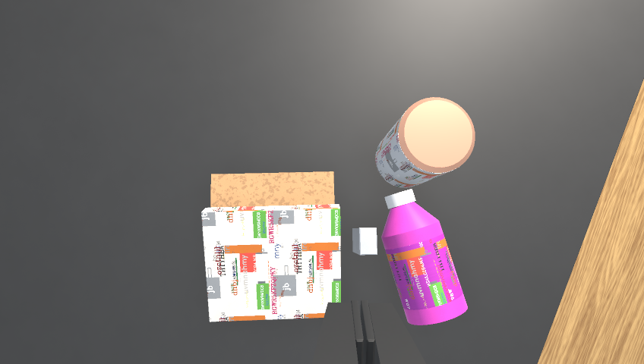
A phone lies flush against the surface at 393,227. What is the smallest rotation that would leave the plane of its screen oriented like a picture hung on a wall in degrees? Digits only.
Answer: 30
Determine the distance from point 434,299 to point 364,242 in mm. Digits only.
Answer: 85
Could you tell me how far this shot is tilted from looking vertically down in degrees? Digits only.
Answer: 8
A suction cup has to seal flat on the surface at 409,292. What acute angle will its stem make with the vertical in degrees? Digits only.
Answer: 52
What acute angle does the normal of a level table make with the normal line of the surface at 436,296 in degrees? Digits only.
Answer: 6
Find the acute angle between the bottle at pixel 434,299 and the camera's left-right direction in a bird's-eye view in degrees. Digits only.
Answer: 73
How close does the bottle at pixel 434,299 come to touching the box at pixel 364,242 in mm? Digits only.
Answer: 10
